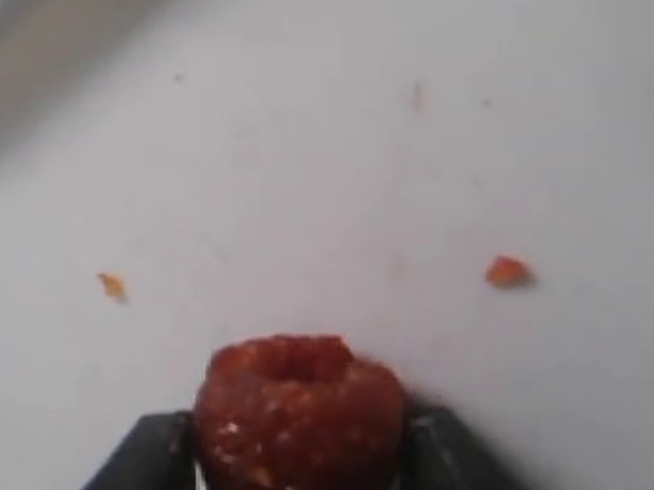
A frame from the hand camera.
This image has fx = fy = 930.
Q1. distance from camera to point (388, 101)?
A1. about 117 mm

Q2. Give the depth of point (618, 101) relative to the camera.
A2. about 109 mm

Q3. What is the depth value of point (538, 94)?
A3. about 111 mm

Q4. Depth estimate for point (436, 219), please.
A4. about 118 mm

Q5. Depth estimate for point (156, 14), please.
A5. about 123 mm

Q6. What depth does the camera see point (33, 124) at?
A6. about 133 mm

